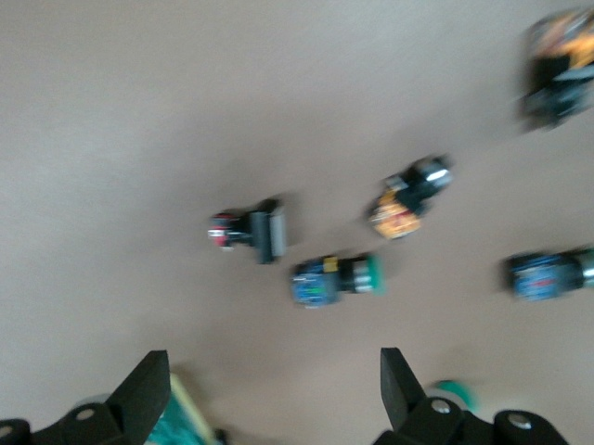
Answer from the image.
| point x=291, y=278 range from camera | 0.351 m. |
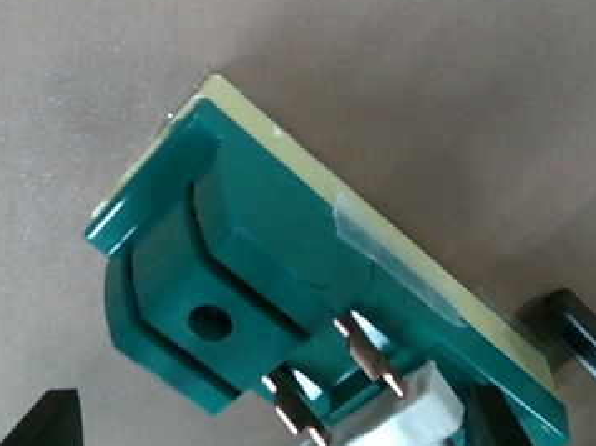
| point x=118, y=130 range from camera | 0.160 m. |
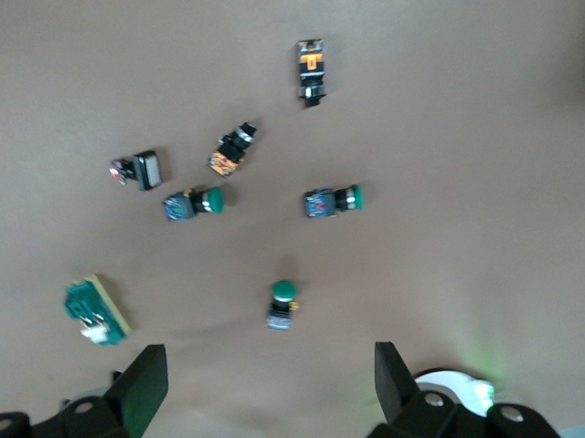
| point x=450, y=359 range from camera | 0.640 m. |
